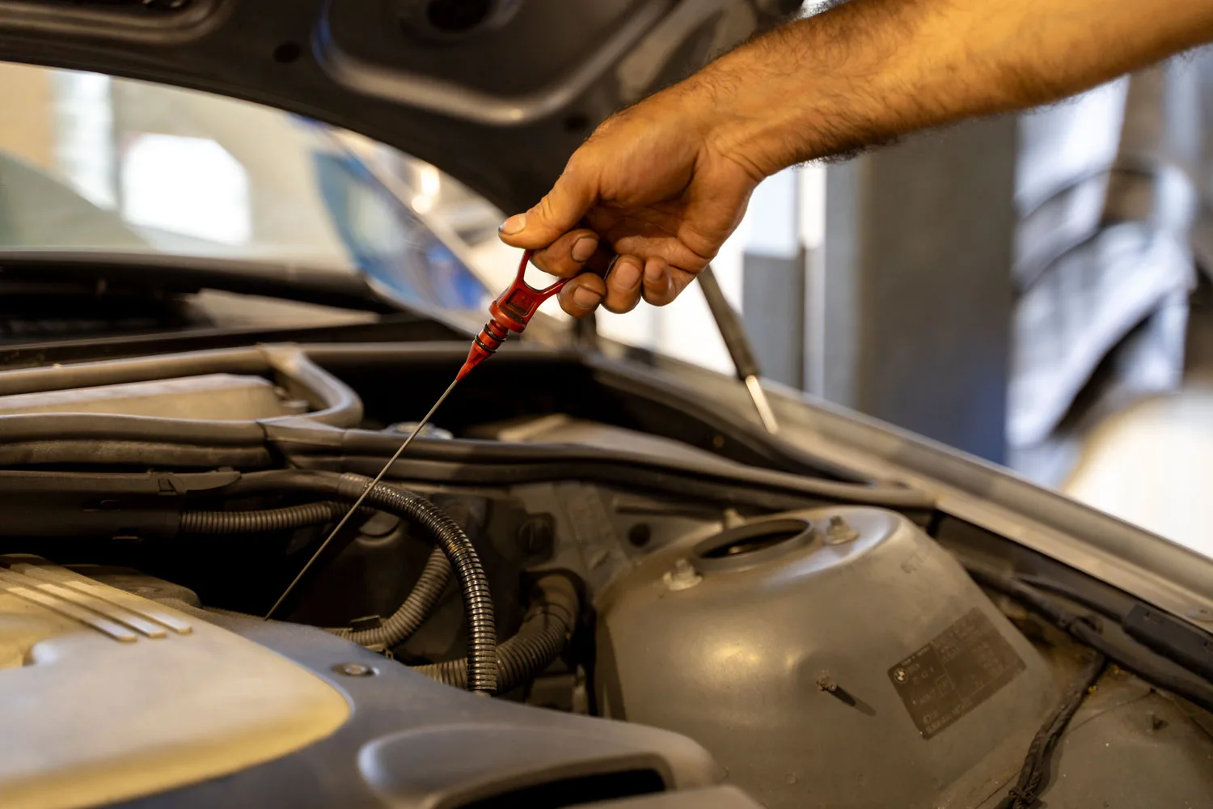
- Please check if the corrugated black hose seen at [431, 527]'s width goes beyond 3 cm. Format: JSON
- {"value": false}
